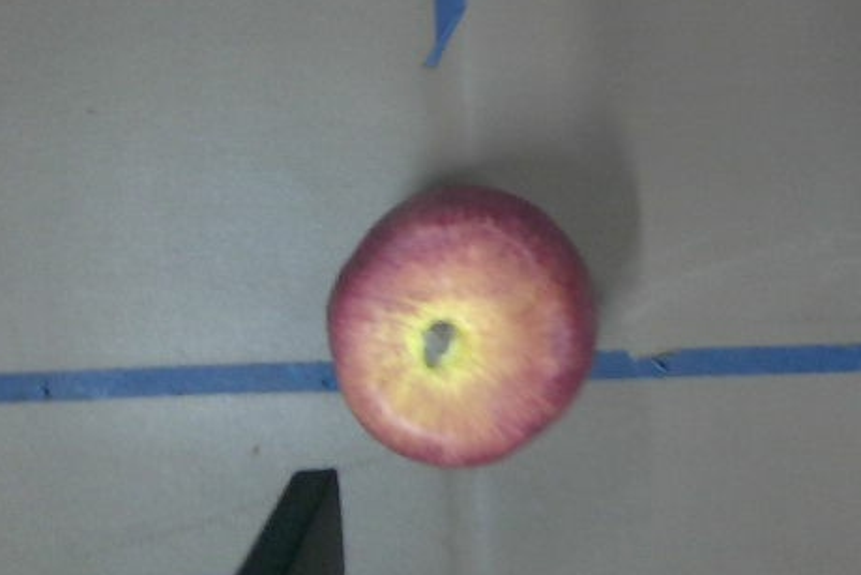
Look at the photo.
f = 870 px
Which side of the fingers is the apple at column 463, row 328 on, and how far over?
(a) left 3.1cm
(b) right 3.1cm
a
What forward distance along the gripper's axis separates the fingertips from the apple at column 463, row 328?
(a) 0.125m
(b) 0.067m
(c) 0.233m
b
